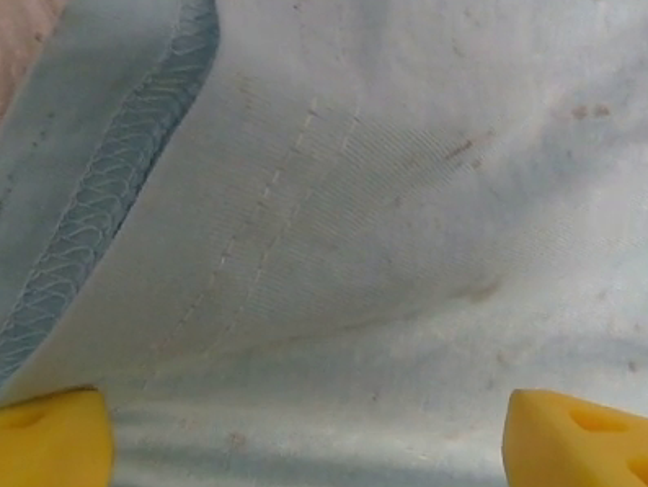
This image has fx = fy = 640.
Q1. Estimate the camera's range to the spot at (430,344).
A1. Approx. 12.0 centimetres

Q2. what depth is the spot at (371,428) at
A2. Approx. 11.6 centimetres

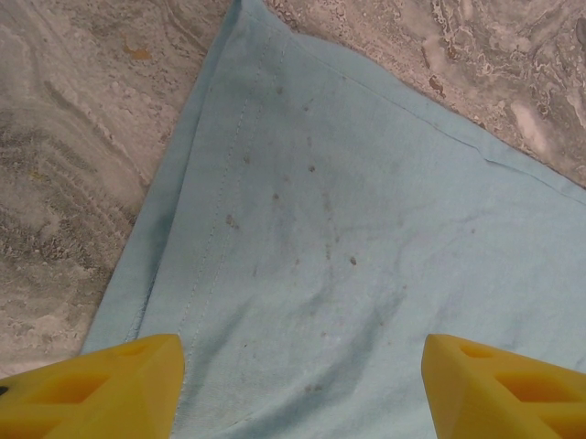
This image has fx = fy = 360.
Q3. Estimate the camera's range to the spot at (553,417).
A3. Approx. 5.7 centimetres

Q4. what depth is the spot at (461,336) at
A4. Approx. 17.9 centimetres

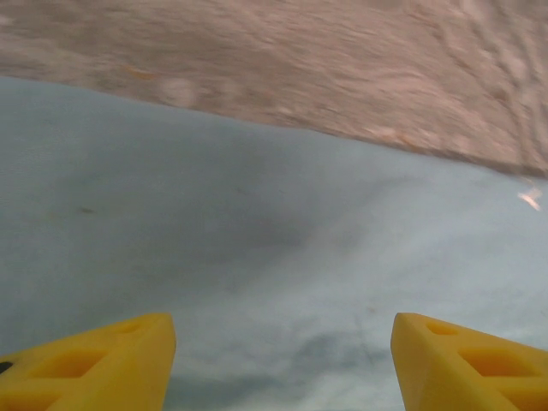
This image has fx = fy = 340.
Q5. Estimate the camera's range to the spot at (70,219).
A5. Approx. 10.4 centimetres

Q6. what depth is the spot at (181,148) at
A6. Approx. 11.4 centimetres

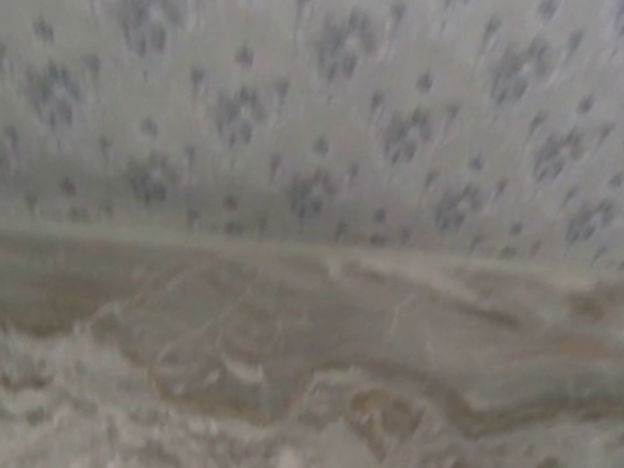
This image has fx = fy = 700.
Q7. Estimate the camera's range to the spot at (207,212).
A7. Approx. 54.3 centimetres

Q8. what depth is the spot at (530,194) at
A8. Approx. 53.5 centimetres

